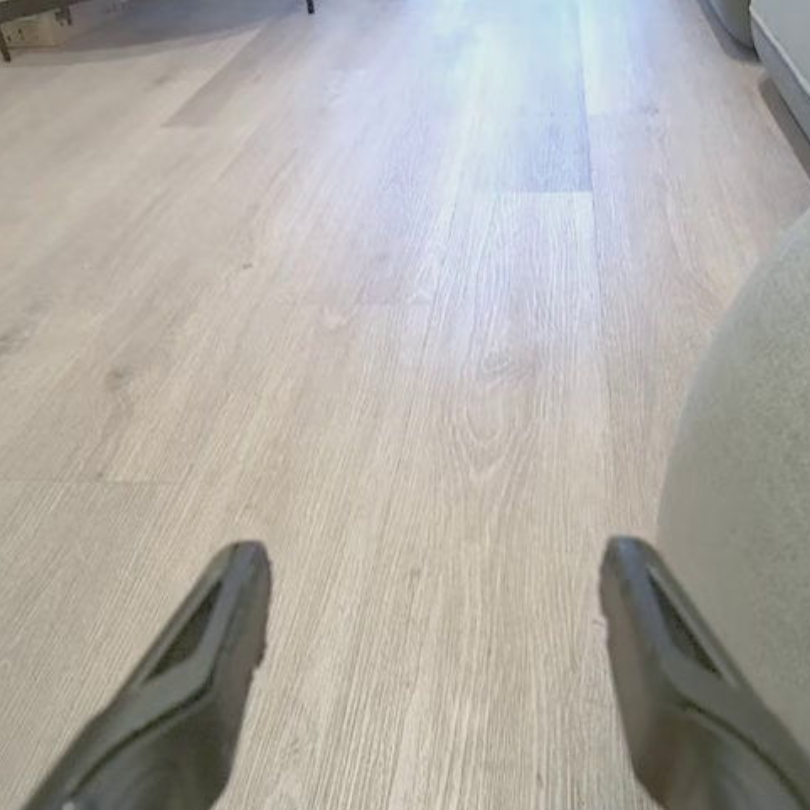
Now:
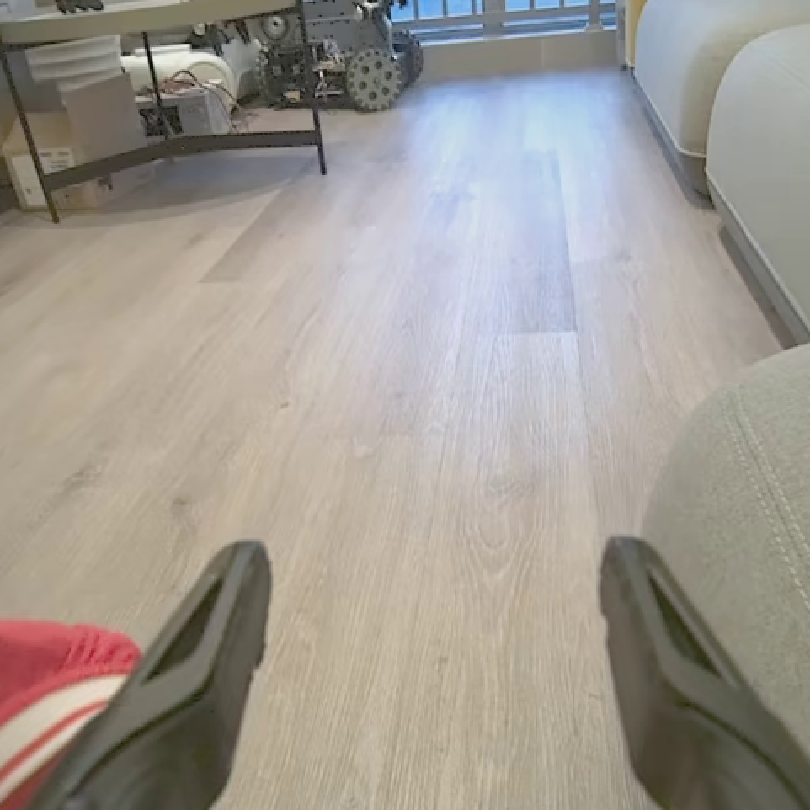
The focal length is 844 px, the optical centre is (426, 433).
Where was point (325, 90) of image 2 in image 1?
out of view
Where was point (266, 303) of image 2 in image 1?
[235, 153]
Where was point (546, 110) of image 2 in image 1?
out of view
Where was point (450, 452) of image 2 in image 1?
[436, 323]
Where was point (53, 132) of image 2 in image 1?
out of view
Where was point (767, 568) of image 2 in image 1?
out of view
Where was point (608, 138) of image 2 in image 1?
out of view
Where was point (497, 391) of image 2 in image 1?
[495, 256]
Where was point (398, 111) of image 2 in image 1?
out of view
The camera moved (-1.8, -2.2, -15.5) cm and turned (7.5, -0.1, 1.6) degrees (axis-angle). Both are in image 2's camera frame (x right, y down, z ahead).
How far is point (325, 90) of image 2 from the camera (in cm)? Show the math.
In image 1: out of view, so can't triangulate
Depth: about 317.1 cm
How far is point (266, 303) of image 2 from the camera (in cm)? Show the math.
In image 1: (235, 153)
Lens distortion: small
With the camera's turn undone = (235, 153) rotated by (-7.5, 0.1, -1.6) degrees = (237, 276)
Shift in x = 237 - 266 = -29 px
Pixels from centre = 237 - 426 = -189 px
Depth = (focal length * move right - pixels from centre * move ahead) / shift = (844 * (-1.8) - (-189) * (-15.5)) / (-29) = (-1519.2 - 2929.5) / (-29) = -4448.7 / (-29) = 153.4 cm
